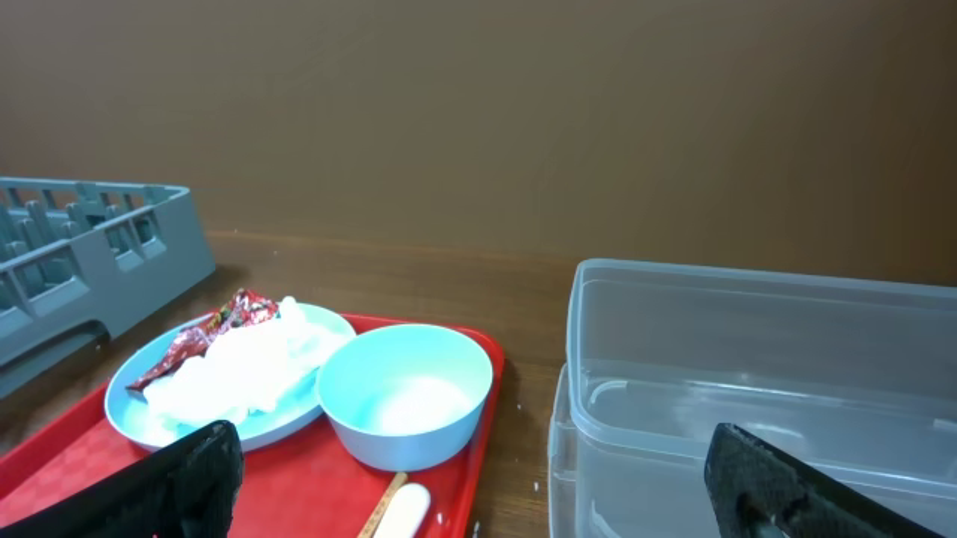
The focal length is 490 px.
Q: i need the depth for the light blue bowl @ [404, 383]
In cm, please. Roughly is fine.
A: 38 cm
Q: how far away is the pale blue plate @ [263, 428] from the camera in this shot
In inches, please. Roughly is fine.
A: 13 in
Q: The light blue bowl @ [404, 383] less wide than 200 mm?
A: Yes
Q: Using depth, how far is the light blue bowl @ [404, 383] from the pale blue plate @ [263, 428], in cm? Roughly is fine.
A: 11 cm
